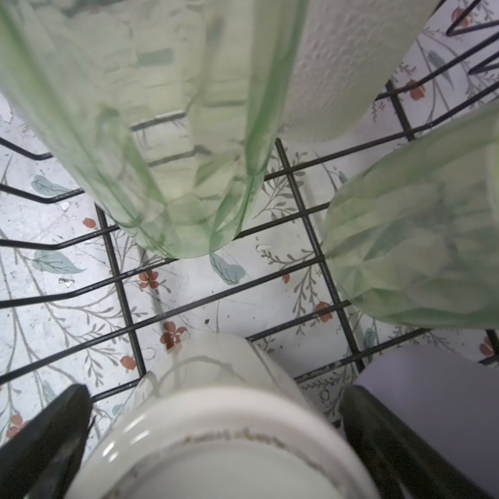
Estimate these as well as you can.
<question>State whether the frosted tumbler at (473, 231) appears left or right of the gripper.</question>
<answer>right</answer>
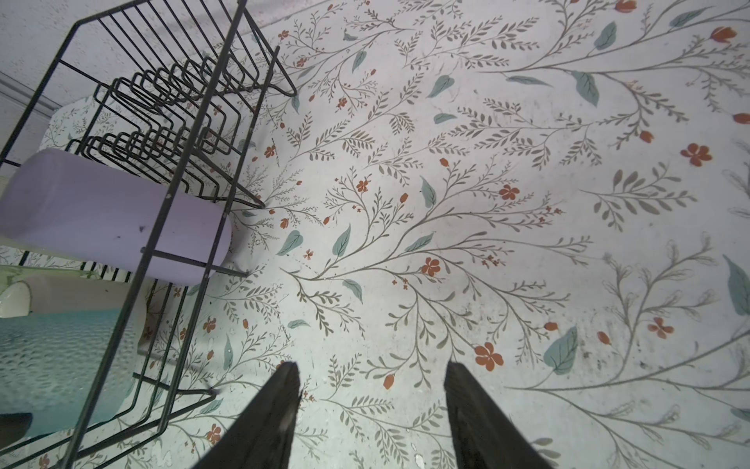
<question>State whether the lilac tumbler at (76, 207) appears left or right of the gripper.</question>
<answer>left</answer>
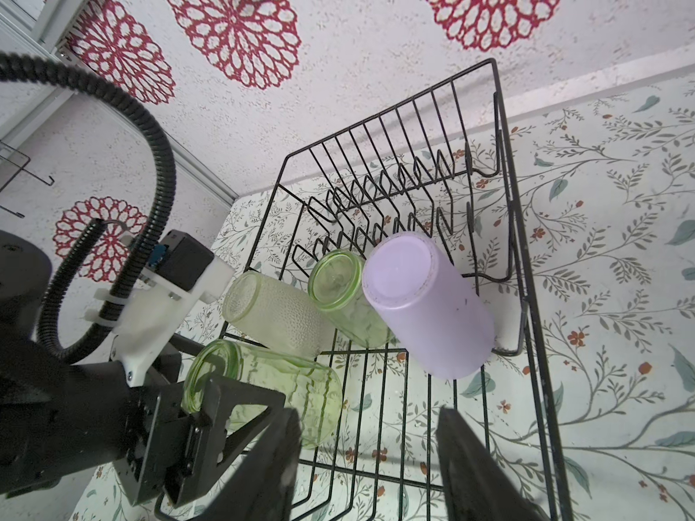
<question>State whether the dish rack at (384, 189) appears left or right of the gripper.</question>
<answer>right</answer>
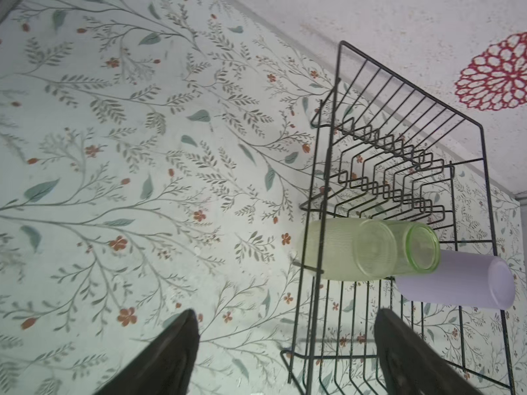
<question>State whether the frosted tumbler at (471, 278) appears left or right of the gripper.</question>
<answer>right</answer>
